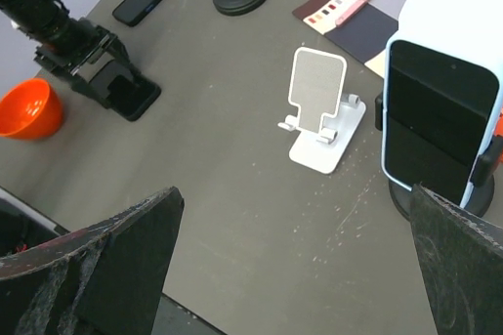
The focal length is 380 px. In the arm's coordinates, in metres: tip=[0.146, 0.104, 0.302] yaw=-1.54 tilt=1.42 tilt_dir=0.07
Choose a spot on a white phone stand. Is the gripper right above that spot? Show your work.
White phone stand: at (329, 116)
Spot straight below the gripper: (373, 304)
Gap right in the picture ≈ -0.024 m
Gap up in the picture ≈ 0.187 m
Picture right, in the arm's axes = (cos(yaw), sin(yaw)) = (cos(-1.54), sin(-1.54)) = (0.031, -1.000)
Picture up, in the arm's axes = (-sin(yaw), cos(yaw)) = (1.000, 0.031)
Move = gap right × picture right + gap up × picture up = -0.024 × (0.031, -1.000) + 0.187 × (1.000, 0.031) = (0.186, 0.030) m
Goal = tip + move = (0.146, 0.104) + (0.186, 0.030) = (0.332, 0.134) m
Length of the move = √(0.186² + 0.030²) = 0.188 m
Lined up (within 0.02 m)? 0.188 ≥ 0.02, so no
